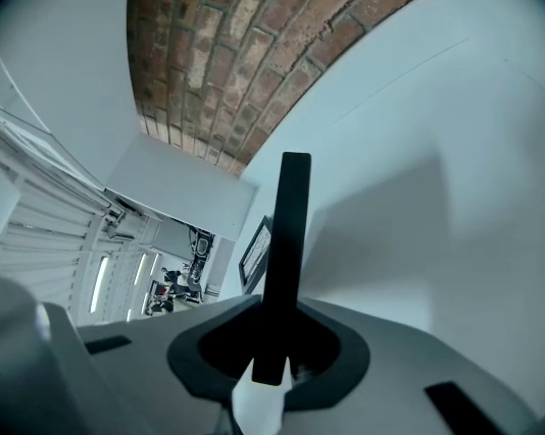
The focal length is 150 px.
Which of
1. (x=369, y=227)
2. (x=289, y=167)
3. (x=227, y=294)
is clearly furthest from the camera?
(x=227, y=294)

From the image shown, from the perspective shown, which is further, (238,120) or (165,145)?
(165,145)

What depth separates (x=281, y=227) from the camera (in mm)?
82

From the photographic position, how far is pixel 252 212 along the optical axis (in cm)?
53.2

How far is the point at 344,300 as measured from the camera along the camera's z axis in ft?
0.41

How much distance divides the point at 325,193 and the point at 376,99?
0.575ft

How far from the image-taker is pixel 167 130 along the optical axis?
526mm

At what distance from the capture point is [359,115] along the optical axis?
204mm

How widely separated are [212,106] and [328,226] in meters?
0.48

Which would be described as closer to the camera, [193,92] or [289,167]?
[289,167]

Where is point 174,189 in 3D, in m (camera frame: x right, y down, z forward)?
(-0.342, -0.098, 0.485)

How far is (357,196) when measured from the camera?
0.524ft

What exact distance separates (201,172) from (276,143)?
1.046 ft

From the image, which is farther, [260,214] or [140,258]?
[140,258]

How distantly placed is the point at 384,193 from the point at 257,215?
36.8 cm

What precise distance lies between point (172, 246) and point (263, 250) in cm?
251.0

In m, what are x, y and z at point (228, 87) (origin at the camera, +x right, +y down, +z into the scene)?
(-0.117, -0.343, 0.331)

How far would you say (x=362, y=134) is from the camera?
18.4cm

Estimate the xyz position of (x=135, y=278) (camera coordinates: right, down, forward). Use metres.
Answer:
(-4.201, 1.829, 3.617)

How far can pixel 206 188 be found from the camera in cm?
54.3

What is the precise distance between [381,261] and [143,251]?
5505 millimetres

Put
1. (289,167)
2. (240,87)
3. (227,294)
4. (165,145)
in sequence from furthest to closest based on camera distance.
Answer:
(165,145) > (227,294) > (240,87) > (289,167)

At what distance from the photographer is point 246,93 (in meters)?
0.34
